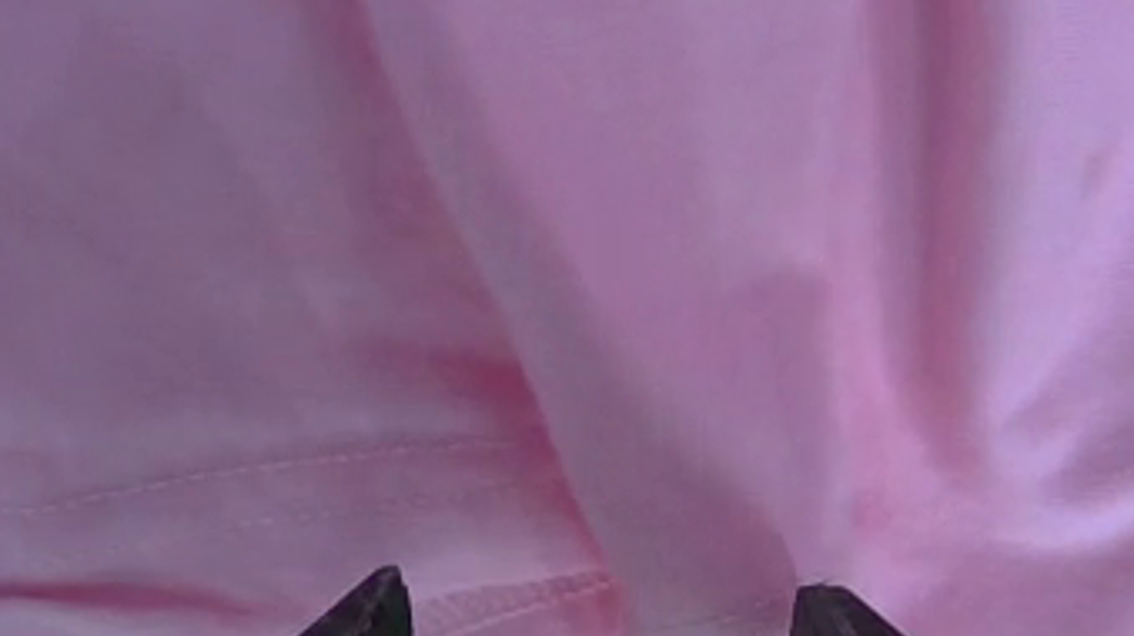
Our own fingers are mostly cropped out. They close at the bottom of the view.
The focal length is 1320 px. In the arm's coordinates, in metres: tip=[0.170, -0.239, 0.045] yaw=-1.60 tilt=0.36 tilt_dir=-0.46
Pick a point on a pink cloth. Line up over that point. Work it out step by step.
Pink cloth: pixel (1042, 142)
Going straight down, the gripper lands at: (587, 517)
Gap right in the picture ≈ 0.055 m
Gap up in the picture ≈ 0.046 m
Picture right, in the arm's axes = (cos(yaw), sin(yaw)) = (cos(-1.60), sin(-1.60)) = (-0.029, -1.000)
Picture up, in the arm's axes = (-sin(yaw), cos(yaw)) = (1.000, -0.029)
Move = gap right · picture right + gap up · picture up = 0.055 · (-0.029, -1.000) + 0.046 · (1.000, -0.029) = (0.044, -0.056) m
Target = tip + move = (0.170, -0.239) + (0.044, -0.056) = (0.214, -0.295) m
Length of the move = √(0.044² + (-0.056)²) = 0.071 m
Lined up already (within 0.02 m)? 0.071 ≥ 0.02, so no
